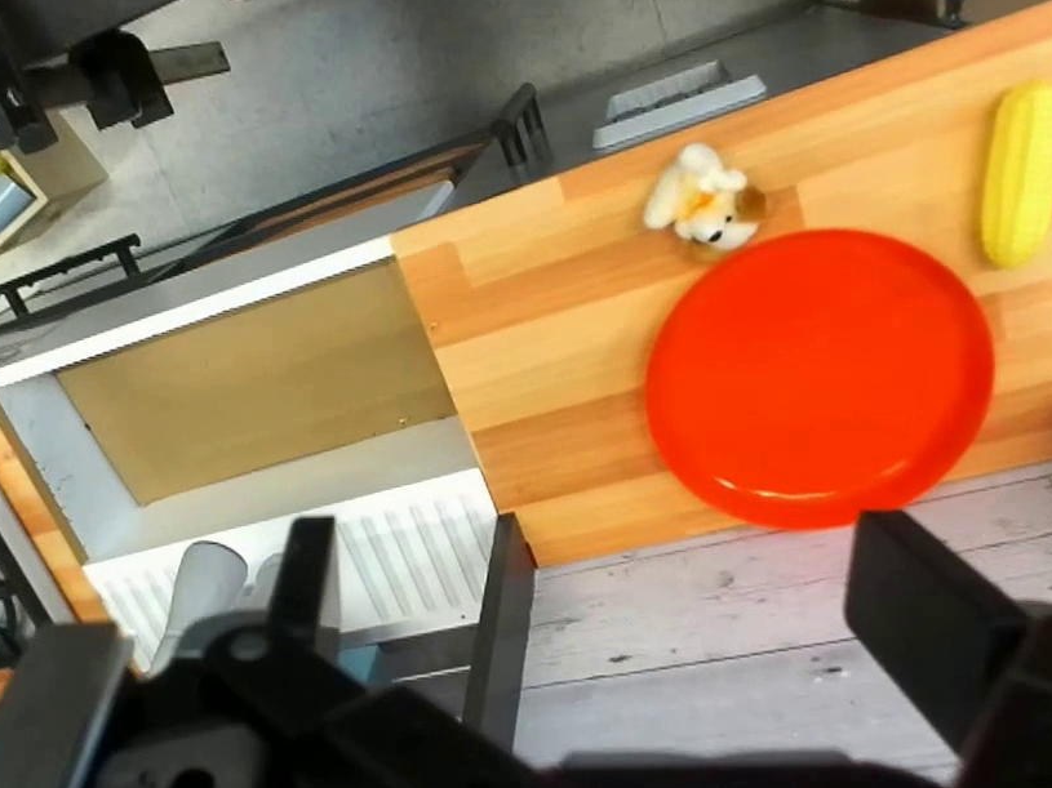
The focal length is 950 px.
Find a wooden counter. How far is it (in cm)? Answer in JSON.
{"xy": [562, 363], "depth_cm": 58.2}
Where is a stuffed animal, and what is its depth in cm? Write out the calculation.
Pixel: (697, 200)
Opposite edges: (693, 242), (720, 157)
Size in pixels = √((720 - 693)² + (242 - 157)²) = 89 px
Physical size ≈ 4.3 cm
Depth = focal length · physical size / size in pixels = 950 · 4.3 / 89 = 45.9 cm
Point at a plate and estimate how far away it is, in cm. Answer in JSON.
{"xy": [819, 377], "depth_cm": 54.6}
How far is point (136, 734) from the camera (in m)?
0.106
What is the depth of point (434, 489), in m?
0.644
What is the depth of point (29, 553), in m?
0.768
